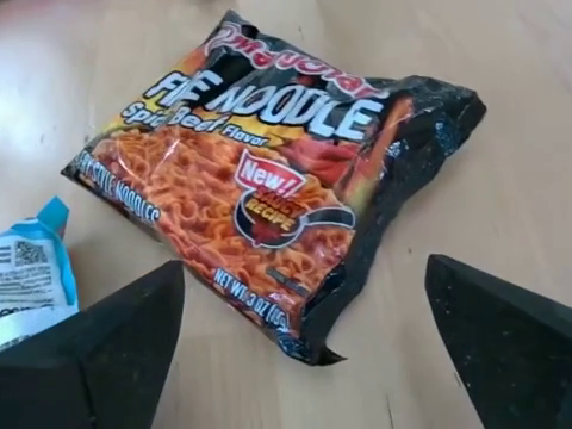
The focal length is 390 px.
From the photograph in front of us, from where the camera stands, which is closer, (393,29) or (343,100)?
(343,100)

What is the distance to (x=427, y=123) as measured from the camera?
142 millimetres

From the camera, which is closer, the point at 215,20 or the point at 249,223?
the point at 249,223

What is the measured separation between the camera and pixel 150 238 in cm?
17.1

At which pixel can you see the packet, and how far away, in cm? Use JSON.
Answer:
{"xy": [279, 204], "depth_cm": 13.0}

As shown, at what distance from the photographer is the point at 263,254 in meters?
0.127

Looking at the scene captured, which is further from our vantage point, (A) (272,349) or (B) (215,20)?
(B) (215,20)

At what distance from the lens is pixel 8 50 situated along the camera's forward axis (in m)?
0.257

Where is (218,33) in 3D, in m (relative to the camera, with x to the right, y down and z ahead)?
(-0.031, -0.083, 0.176)

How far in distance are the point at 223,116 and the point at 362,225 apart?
6.8cm

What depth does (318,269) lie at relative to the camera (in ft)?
0.408

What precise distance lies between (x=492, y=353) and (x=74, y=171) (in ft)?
0.548

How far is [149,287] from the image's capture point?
0.083m

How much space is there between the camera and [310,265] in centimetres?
12.5

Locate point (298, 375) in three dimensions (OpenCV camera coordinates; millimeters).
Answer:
(4, 57, 136)

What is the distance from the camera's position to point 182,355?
0.145m

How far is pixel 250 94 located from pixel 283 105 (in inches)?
0.61

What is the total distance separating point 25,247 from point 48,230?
0.035 ft
